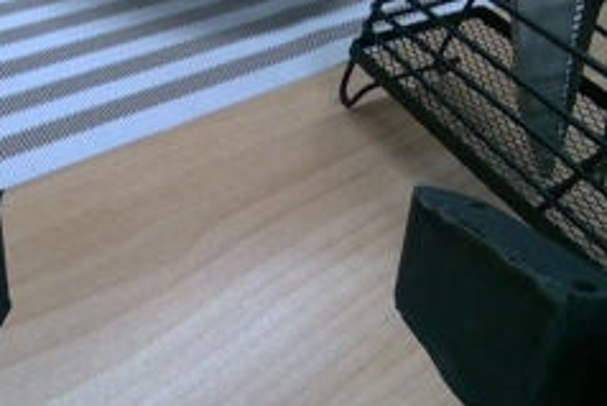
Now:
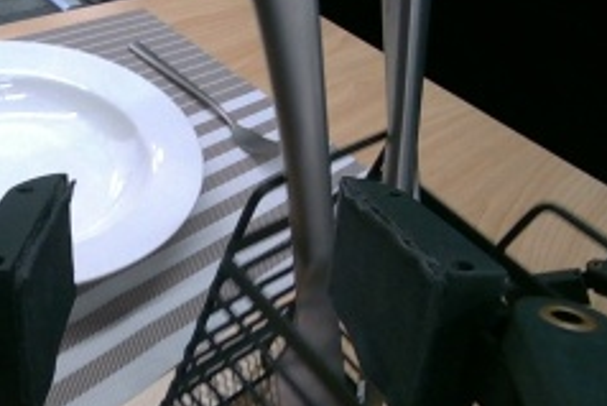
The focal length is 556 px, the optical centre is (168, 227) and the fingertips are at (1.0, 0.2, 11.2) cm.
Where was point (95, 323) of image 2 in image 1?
[270, 23]
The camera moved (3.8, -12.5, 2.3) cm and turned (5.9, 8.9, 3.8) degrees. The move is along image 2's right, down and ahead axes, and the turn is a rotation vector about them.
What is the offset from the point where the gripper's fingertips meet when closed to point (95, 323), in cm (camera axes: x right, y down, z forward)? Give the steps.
Same point in image 1: (270, 23)
Lens distortion: small
Corrected for the turn = (270, 23) rotated by (-5.9, -8.9, -3.8) degrees = (169, 85)
Shift in y = 85 - 323 = -238 px
Pixels from centre = 85 - 227 = -142 px
Depth = (focal length * move down - pixels from centre * move ahead) / shift = (556 * (-12.5) - (-142) * 2.3) / (-238) = (-6950 - (-326.6)) / (-238) = -6623.4 / (-238) = 27.8 cm
Right of the camera = (x - centre x) * depth / focal length = (95 - 168) * 27.8 / 556 = -3.7 cm
Down from the camera = (y - centre y) * depth / focal length = (323 - 227) * 27.8 / 556 = 4.8 cm
Offset = (right, down, depth) - fingertips = (-3.7, 4.8, 27.8) - (1.0, 0.2, 11.2) = (-4.7, 4.6, 16.6) cm
Between the fingers? no
